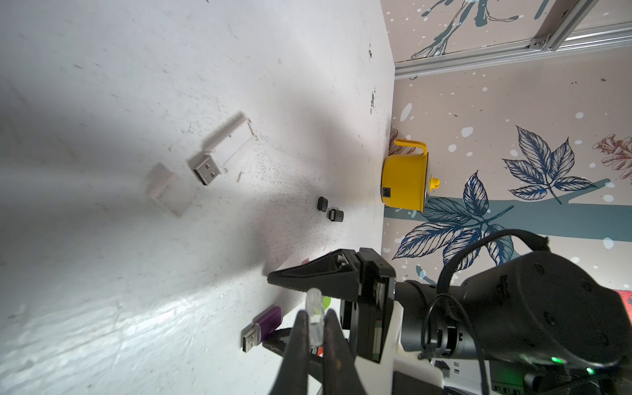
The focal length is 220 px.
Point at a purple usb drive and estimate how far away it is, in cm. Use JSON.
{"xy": [265, 323], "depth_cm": 19.6}
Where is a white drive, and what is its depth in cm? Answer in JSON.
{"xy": [223, 150], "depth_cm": 14.0}
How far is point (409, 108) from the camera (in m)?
0.803
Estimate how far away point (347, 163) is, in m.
0.386
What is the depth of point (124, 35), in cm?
9.7
